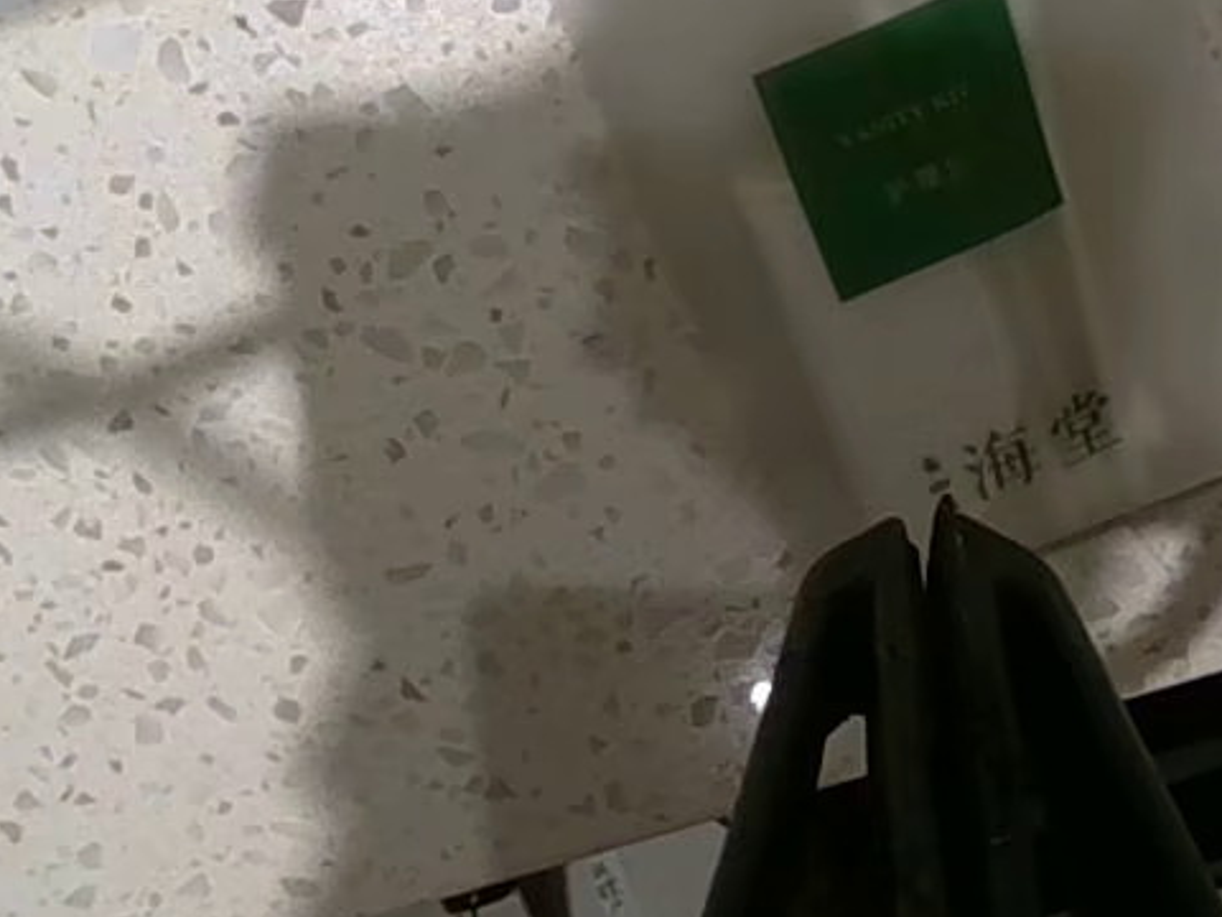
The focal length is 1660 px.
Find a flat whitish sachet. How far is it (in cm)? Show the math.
Location: (940, 207)
Edge pixels: (794, 189), (1032, 90)
Span in the image = sqrt((1032 - 794)^2 + (189 - 90)^2) = 258 px
True span: about 2.9 cm
Distance = focal length * true span / span in the image = 1660 * 2.9 / 258 = 18.7 cm
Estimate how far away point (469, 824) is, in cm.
23.6
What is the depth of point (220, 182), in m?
0.186
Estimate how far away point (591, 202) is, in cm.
19.2
